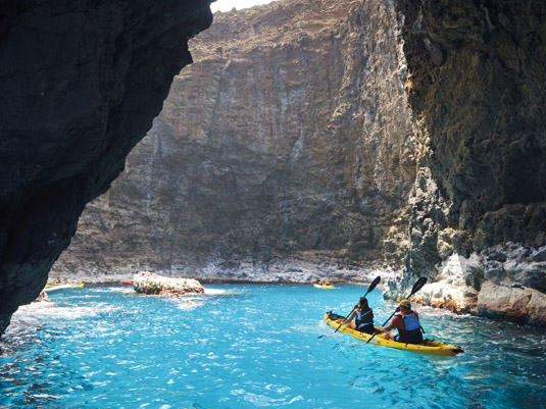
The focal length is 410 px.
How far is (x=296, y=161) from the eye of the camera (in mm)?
52027

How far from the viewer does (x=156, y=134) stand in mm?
52374

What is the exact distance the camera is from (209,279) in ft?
160

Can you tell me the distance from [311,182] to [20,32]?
46310 mm

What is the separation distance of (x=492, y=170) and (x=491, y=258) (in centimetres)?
365

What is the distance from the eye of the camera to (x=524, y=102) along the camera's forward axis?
15.9m

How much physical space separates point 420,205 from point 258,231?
30259 mm

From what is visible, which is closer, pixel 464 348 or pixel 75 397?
pixel 75 397

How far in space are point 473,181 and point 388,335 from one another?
9742 millimetres

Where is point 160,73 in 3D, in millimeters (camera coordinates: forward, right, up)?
(9908, -2717, 3159)

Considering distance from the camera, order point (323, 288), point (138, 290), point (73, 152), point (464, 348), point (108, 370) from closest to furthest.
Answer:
point (73, 152) → point (108, 370) → point (464, 348) → point (138, 290) → point (323, 288)

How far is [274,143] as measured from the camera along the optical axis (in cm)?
5300

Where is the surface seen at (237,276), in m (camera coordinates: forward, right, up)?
(50.28, -4.38, -8.85)

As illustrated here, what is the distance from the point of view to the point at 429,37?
17682 mm

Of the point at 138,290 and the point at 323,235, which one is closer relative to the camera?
the point at 138,290

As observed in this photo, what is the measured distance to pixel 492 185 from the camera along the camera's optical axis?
58.3 feet

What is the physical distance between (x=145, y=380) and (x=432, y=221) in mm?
18200

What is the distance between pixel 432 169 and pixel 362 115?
2739 cm

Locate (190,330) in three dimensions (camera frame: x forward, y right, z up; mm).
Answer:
(14477, -2918, -4462)

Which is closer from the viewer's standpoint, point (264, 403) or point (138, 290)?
point (264, 403)

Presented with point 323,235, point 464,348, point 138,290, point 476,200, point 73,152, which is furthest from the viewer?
point 323,235

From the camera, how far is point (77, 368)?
9.28 meters

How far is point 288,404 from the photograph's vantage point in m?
7.26
